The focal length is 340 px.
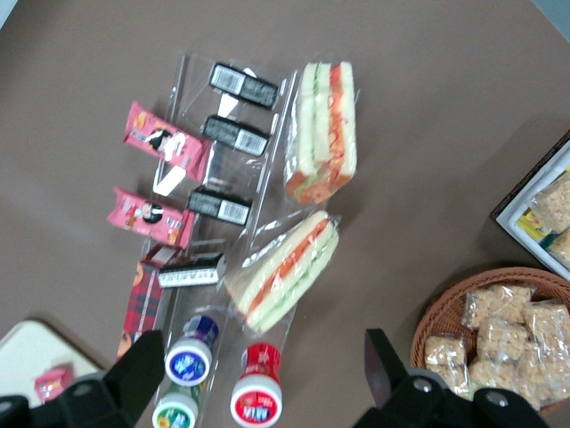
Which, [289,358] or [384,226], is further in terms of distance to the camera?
[289,358]

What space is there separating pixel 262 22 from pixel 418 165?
1.035 ft

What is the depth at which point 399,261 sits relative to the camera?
57.1cm

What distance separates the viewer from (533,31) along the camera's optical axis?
492 millimetres

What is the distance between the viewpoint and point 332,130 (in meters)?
0.30

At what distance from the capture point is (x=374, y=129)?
524 millimetres

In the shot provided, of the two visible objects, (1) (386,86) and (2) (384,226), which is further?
(2) (384,226)

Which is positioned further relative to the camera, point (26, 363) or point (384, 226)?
point (26, 363)

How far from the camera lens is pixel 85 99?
51.3 cm

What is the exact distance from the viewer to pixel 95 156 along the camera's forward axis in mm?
532

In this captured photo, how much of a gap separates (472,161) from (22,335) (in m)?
0.81

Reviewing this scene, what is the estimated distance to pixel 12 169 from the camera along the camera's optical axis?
1.760 feet

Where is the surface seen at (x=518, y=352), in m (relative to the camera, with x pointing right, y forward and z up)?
(0.357, 0.528, -0.215)

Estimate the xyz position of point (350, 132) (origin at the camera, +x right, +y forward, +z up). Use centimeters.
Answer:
(5.5, 30.5, 7.3)

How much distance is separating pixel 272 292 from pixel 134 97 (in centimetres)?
38.0

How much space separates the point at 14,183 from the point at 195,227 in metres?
0.30

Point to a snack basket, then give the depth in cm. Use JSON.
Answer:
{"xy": [500, 334], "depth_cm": 53.2}

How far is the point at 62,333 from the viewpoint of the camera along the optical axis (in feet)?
1.97
